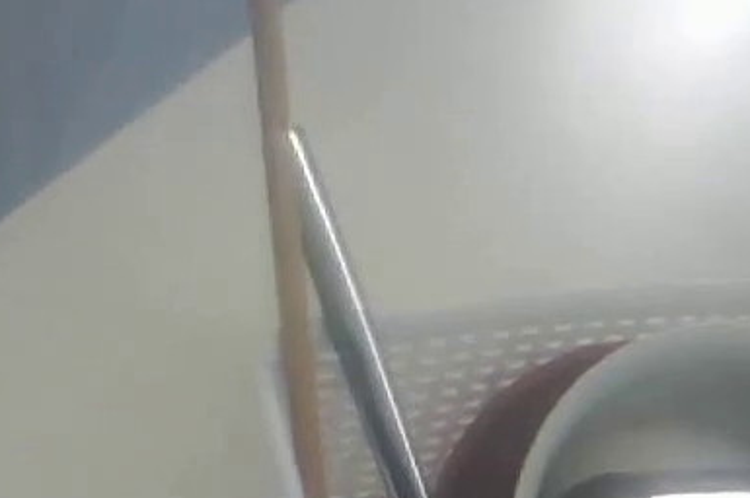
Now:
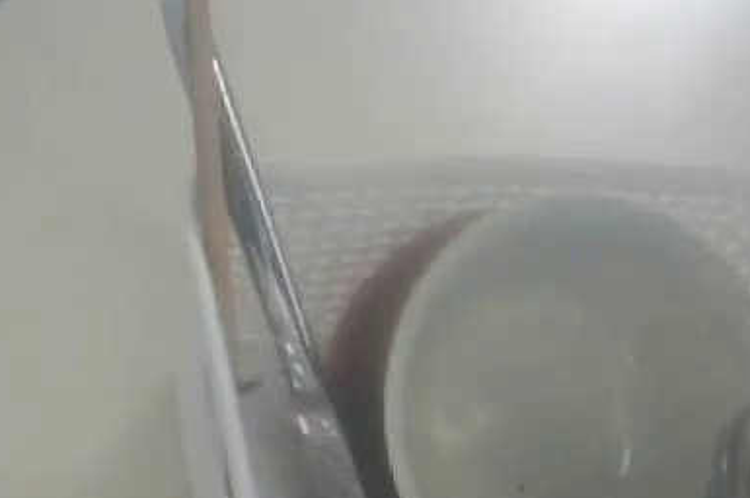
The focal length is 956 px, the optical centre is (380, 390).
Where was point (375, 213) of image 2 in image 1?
[476, 358]
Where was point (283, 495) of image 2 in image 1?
out of view
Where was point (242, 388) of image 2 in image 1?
out of view
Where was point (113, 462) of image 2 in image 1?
out of view
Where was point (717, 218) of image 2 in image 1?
out of view
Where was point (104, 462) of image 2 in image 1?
out of view
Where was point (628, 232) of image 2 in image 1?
out of view
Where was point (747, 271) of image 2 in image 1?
out of view
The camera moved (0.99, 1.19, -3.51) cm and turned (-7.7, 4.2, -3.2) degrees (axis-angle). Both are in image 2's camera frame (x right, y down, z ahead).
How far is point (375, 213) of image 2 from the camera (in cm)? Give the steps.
Match in image 1: (476, 358)
Lens distortion: small
Corrected for the turn = (476, 358) rotated by (7.7, -4.2, 3.2) degrees = (412, 232)
Shift in x = 412 - 375 = 37 px
Pixels from centre = 412 - 380 = 32 px
Depth = (focal length * move right - pixels from centre * move ahead) / shift = (956 * 0.99 - 32 * (-3.51)) / 37 = (946.44 - (-112.32)) / 37 = 1058.76 / 37 = 28.6 cm
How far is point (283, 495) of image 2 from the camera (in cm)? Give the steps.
Match in image 1: out of view, so can't triangulate
Depth ≈ 31.5 cm
